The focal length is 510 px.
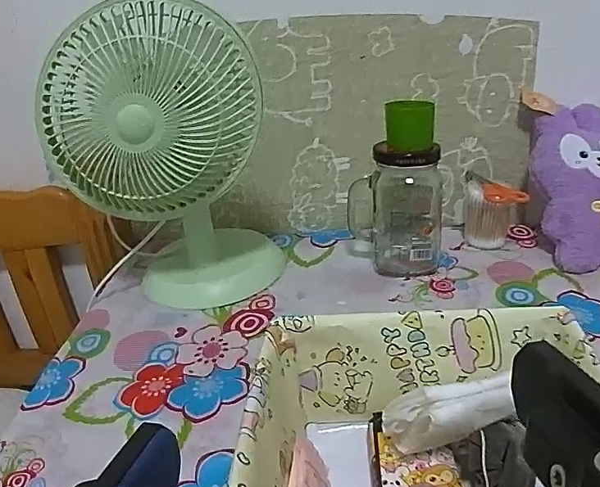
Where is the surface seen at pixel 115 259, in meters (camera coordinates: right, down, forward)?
(-0.264, 0.019, 0.685)

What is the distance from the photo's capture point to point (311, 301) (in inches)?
20.51

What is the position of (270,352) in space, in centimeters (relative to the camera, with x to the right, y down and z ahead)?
(-1.8, 6.2, 28.7)

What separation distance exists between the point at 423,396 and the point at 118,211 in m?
0.352

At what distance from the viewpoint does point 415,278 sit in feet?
1.781

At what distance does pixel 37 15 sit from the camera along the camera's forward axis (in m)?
0.586

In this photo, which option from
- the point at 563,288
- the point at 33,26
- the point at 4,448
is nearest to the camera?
the point at 4,448

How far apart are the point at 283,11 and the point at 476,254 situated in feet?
1.251

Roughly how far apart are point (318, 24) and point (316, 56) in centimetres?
4.1

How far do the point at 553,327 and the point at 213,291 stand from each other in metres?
0.353

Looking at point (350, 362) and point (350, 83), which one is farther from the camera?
point (350, 83)

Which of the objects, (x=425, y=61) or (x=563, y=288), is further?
(x=425, y=61)

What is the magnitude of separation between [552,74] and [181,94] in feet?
1.528

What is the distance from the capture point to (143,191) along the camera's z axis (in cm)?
44.7

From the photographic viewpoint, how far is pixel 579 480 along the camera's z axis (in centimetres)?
6.2

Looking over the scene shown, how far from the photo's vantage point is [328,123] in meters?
0.630

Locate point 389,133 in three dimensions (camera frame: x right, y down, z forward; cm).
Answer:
(9.0, -11.4, 50.6)

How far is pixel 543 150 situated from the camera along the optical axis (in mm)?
553

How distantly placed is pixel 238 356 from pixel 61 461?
0.615 ft

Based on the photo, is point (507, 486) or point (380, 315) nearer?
point (507, 486)

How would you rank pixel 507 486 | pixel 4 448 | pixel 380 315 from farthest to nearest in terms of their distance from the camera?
pixel 4 448 > pixel 380 315 > pixel 507 486

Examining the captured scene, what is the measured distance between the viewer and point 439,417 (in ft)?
0.751

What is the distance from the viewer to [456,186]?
648 mm
